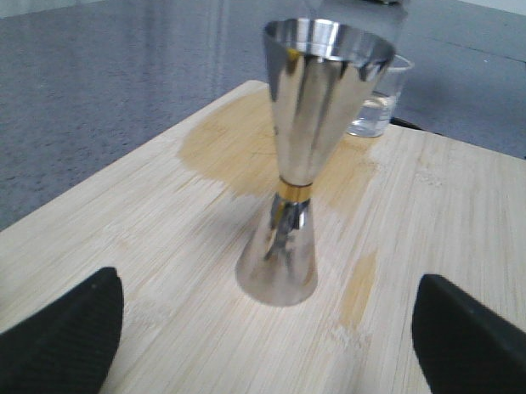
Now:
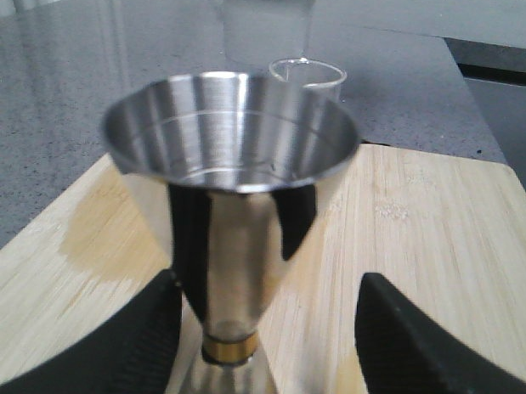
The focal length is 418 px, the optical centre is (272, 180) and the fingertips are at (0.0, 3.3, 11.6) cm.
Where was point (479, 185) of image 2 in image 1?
[513, 175]
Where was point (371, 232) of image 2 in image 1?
[408, 189]
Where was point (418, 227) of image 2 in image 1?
[448, 193]
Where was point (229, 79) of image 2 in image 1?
[328, 25]
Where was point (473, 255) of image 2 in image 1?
[489, 219]
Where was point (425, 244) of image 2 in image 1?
[450, 205]
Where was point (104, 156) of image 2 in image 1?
[210, 104]
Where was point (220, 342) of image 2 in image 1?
[287, 184]
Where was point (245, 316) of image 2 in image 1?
[308, 160]
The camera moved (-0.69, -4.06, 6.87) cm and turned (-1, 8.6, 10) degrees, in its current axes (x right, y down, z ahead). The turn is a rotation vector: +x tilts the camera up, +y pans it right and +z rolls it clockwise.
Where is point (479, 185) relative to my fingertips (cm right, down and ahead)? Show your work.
Same point in image 1: (513, 175)
Lens distortion: small
Without the rotation = (513, 175) rotated by (1, -8.6, -10) degrees = (431, 135)
Parallax in y = 135 - 185 = -50 px
Pixels from centre = 135 - 180 = -45 px
Depth = (focal length × move down - pixels from centre × move ahead) / parallax = (418 × (-4.06) - (-45) × 6.87) / (-50) = (-1697.08 - (-309.15)) / (-50) = -1387.93 / (-50) = 27.8 cm
Right of the camera ≈ 13.6 cm
Down from the camera ≈ 0.3 cm
From the fingertips = (right, down, depth) - fingertips = (13.6, 0.3, 27.8) - (0.0, 3.3, 11.6) = (13.6, -3.0, 16.2) cm
Between the fingers? no
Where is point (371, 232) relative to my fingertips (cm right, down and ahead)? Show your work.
Same point in image 1: (408, 189)
Lens distortion: small
Without the rotation = (408, 189) rotated by (1, -8.6, -10) degrees = (341, 164)
Parallax in y = 164 - 232 = -68 px
Pixels from centre = 164 - 180 = -16 px
Depth = (focal length × move down - pixels from centre × move ahead) / parallax = (418 × (-4.06) - (-16) × 6.87) / (-68) = (-1697.08 - (-109.92)) / (-68) = -1587.16 / (-68) = 23.3 cm
Right of the camera = (x - centre x) × depth / focal length = (371 - 272) × 23.3 / 418 = 5.5 cm
Down from the camera = (y - centre y) × depth / focal length = (232 - 180) × 23.3 / 418 = 2.9 cm
From the fingertips = (right, down, depth) - fingertips = (5.5, 2.9, 23.3) - (0.0, 3.3, 11.6) = (5.5, -0.4, 11.7) cm
Between the fingers? no
